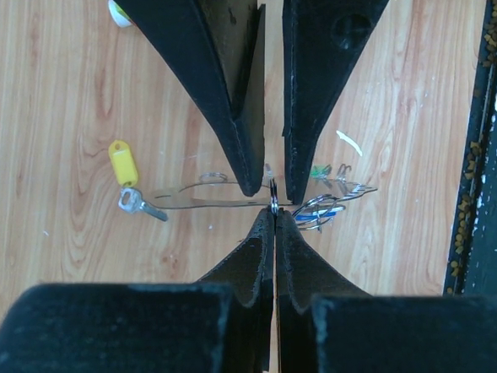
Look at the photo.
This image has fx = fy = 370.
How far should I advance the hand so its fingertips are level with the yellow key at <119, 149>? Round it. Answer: Roughly 17 centimeters ahead of the tips.
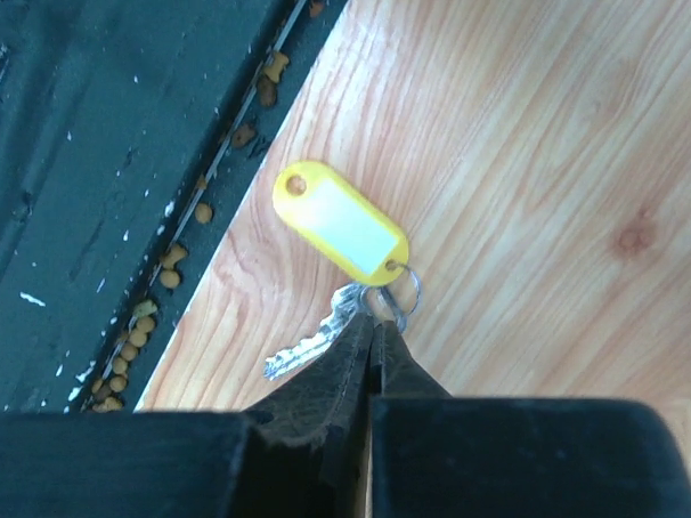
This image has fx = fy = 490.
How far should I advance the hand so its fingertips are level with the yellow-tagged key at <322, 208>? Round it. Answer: Roughly 3 centimeters ahead of the tips.
